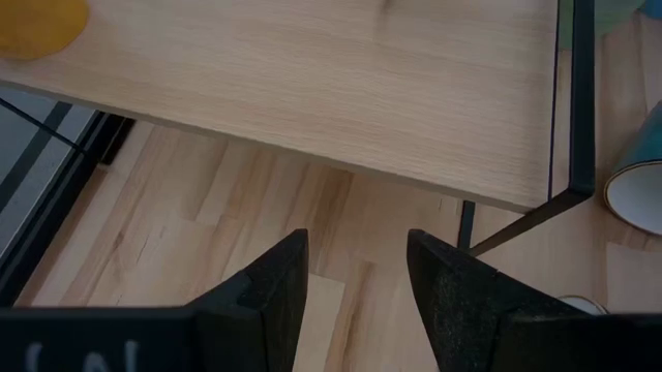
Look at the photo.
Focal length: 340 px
In the displayed image, does the orange mug at pixel 42,24 lie down or up relative to the ribbed teal ceramic mug at pixel 633,187? Return JSON.
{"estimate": "up"}
From the viewpoint of the camera, is the orange mug at pixel 42,24 to the right or left of the ribbed teal ceramic mug at pixel 633,187? Return JSON.
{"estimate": "left"}
